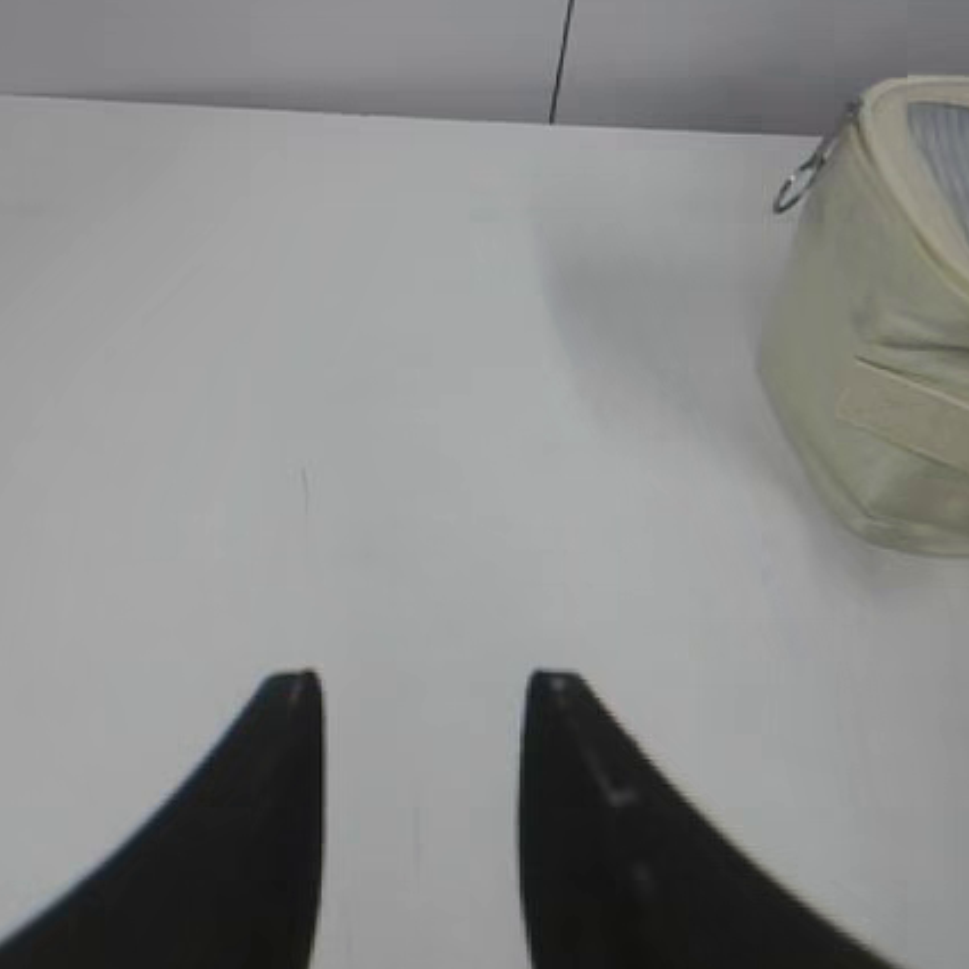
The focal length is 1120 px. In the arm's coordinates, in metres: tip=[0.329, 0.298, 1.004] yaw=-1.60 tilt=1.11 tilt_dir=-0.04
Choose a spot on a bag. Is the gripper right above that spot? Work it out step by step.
Bag: at (945, 388)
Spot straight below the gripper: below the image
Gap right in the image: about 0.211 m
Gap up in the image: about 0.255 m
Image right, in the arm's axes = (cos(yaw), sin(yaw)) = (cos(-1.60), sin(-1.60)) = (-0.029, -1.000)
Image up, in the arm's axes = (-sin(yaw), cos(yaw)) = (1.000, -0.029)
Move = gap right * image right + gap up * image up = 0.211 * (-0.029, -1.000) + 0.255 * (1.000, -0.029) = (0.249, -0.218) m
Target = tip + move = (0.329, 0.298) + (0.249, -0.218) = (0.578, 0.080) m
Distance to move = sqrt(0.249^2 + (-0.218)^2) = 0.331 m
Lined up (within 0.02 m)? 0.331 >= 0.02, so no
